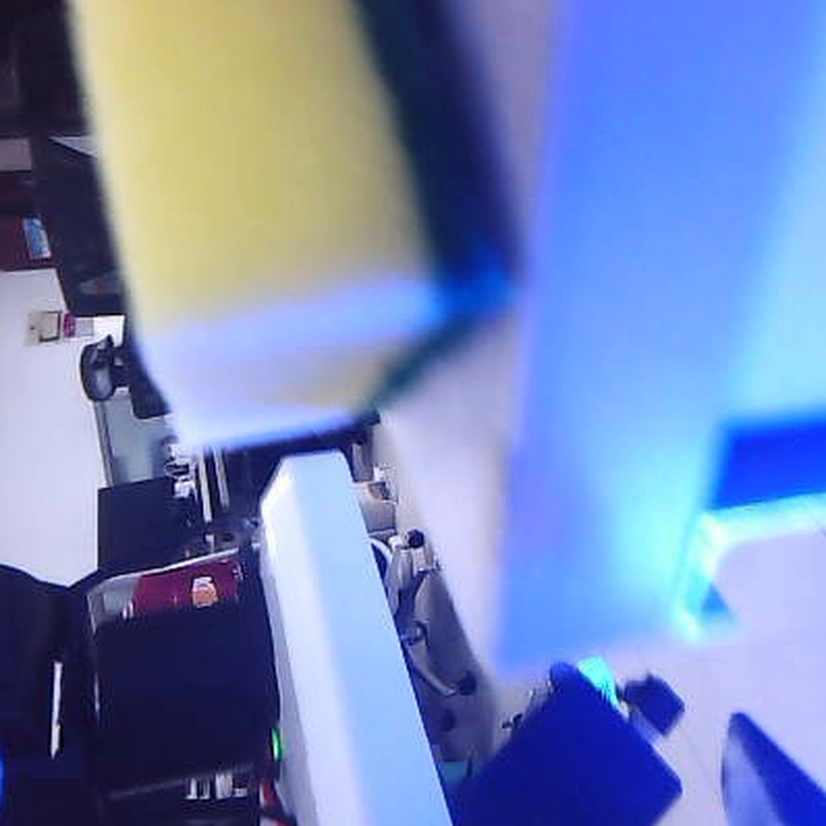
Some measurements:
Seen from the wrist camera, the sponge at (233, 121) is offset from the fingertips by 0.9cm left.
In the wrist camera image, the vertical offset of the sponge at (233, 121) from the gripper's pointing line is 5.6cm up.
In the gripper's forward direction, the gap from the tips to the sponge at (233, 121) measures 1.6cm.
